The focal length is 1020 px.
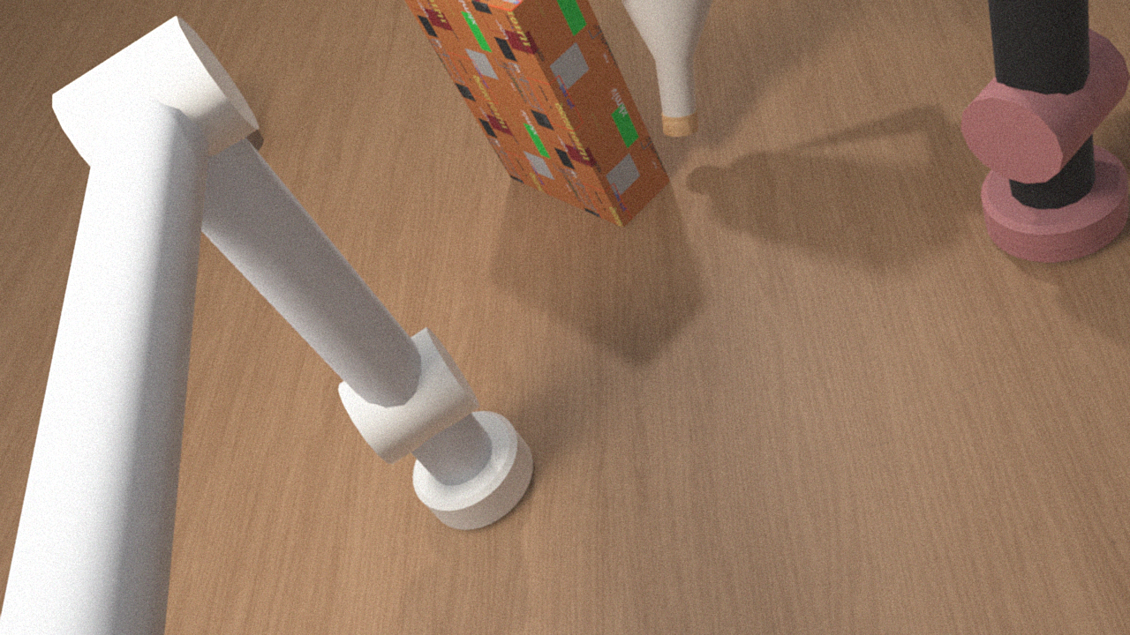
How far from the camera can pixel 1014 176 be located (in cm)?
64.6

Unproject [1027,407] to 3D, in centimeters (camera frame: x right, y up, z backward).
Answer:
(28.2, -5.5, -62.1)

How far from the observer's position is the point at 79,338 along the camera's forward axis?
38.1 cm

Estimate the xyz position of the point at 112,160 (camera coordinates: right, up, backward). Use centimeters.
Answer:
(-19.8, 6.9, -44.6)

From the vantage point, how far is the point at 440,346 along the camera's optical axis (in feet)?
2.281

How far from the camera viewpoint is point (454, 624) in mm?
687

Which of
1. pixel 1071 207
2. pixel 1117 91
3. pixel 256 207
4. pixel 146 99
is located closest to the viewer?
pixel 146 99

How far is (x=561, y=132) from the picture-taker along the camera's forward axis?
0.827 metres

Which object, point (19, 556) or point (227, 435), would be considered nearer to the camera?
point (19, 556)

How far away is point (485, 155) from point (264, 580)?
1.561 feet

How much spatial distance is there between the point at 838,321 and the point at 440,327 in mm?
349

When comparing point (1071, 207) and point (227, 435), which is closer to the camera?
point (1071, 207)

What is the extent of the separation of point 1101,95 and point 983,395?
19.3 centimetres

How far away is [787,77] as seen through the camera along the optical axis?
926 mm

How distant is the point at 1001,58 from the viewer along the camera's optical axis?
1.966 feet

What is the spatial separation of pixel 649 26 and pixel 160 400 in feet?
1.787

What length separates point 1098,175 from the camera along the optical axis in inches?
26.30

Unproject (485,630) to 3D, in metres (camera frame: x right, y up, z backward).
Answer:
(-0.053, -0.207, -0.675)

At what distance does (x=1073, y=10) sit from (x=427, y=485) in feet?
1.662

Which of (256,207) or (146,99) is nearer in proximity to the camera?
(146,99)

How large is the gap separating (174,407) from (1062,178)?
546 mm

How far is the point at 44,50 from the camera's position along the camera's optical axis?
6.115 feet

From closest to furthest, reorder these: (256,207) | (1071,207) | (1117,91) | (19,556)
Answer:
(19,556), (256,207), (1117,91), (1071,207)
